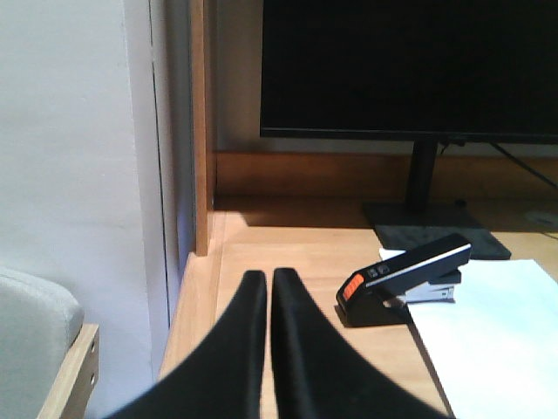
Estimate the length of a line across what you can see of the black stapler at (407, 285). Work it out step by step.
Real size ≈ 13.8 cm
Edges: (342, 311), (464, 264)
Apparent size = √((464 − 342)² + (311 − 264)²) = 131 px
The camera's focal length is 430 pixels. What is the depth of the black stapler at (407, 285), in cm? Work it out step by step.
Distance from the camera = focal length × real size / apparent size = 430 × 13.8 / 131 = 45.3 cm
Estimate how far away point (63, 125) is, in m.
0.493
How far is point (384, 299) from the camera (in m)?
0.454
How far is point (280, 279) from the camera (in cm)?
10.8
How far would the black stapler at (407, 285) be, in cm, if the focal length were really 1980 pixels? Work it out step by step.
Distance from the camera = focal length × real size / apparent size = 1980 × 13.8 / 131 = 208.6 cm
